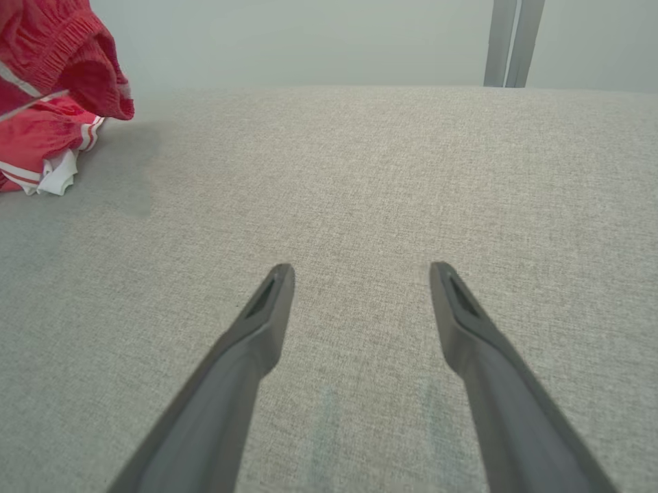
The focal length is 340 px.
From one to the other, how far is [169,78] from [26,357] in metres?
0.85

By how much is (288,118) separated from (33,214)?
260 mm

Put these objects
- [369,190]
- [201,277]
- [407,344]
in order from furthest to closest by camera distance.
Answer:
1. [369,190]
2. [201,277]
3. [407,344]

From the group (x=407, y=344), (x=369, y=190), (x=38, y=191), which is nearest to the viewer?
(x=407, y=344)

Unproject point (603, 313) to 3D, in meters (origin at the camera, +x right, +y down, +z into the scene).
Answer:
(0.136, 0.033, 0.158)

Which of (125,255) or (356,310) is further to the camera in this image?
(125,255)

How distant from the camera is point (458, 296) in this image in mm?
92

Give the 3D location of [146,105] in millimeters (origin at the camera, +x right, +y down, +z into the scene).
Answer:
(-249, -193, 469)

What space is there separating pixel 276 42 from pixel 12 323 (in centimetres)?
67.7

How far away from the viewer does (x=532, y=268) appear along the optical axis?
18.2 centimetres

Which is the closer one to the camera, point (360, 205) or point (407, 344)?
point (407, 344)

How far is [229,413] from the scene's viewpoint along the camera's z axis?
65 millimetres

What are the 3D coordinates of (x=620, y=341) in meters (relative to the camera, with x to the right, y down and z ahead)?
(0.137, 0.045, 0.149)

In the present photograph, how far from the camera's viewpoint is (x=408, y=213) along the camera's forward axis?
225 millimetres

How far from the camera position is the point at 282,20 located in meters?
0.67

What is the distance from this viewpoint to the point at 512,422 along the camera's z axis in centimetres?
6.0

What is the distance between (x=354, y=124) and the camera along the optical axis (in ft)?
1.06

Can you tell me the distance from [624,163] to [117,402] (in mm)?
356

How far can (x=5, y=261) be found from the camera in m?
0.28

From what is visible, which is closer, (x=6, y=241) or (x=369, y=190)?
(x=369, y=190)

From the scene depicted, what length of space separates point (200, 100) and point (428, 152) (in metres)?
0.32

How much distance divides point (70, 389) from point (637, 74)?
814mm

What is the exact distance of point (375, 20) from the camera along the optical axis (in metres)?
0.60
